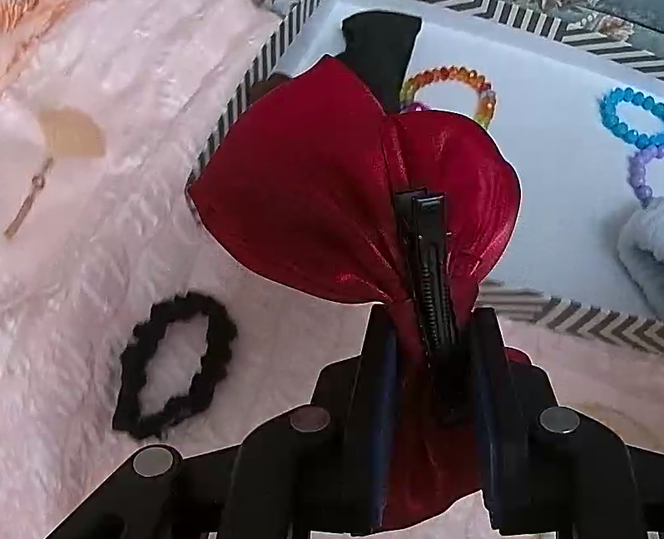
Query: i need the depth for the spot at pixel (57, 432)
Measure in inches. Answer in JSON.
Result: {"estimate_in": 8}
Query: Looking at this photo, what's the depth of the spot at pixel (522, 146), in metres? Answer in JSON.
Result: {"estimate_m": 0.30}
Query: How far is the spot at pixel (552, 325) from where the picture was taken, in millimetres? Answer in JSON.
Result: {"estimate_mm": 239}
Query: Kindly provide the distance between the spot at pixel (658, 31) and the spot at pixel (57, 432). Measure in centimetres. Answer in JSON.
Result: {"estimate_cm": 50}
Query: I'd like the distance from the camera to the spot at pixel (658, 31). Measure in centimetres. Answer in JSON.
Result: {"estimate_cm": 34}
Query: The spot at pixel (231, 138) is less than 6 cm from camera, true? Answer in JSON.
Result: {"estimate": false}
